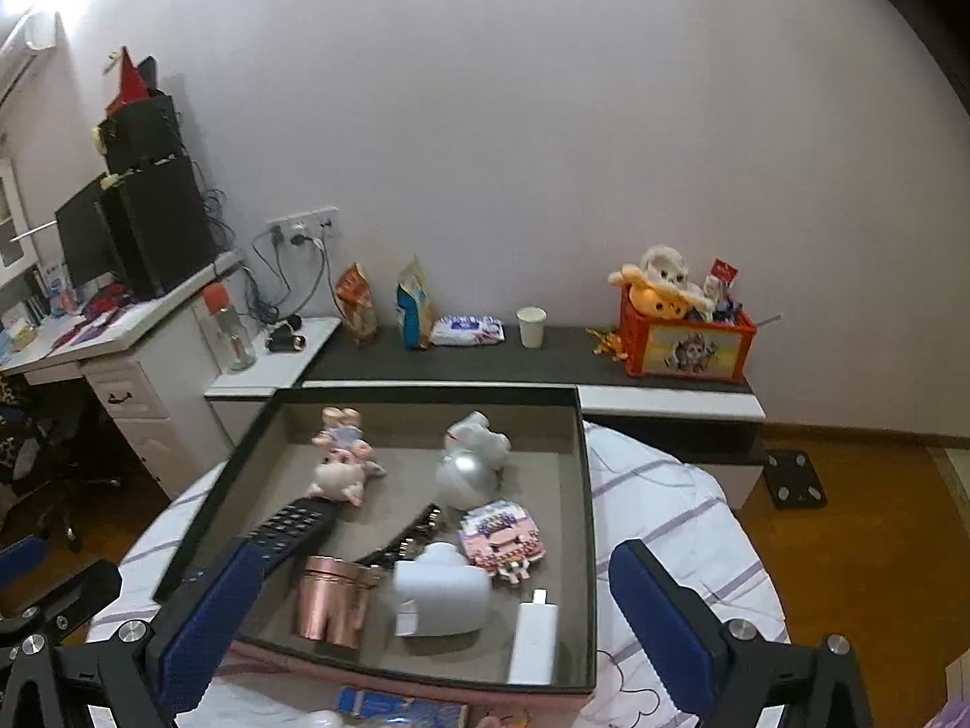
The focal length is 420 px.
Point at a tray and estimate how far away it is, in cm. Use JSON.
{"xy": [267, 473], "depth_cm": 36.7}
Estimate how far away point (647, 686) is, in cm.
19.1
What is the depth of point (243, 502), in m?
0.329
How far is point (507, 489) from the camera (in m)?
0.325
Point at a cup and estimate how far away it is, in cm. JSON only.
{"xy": [532, 317], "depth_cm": 100.9}
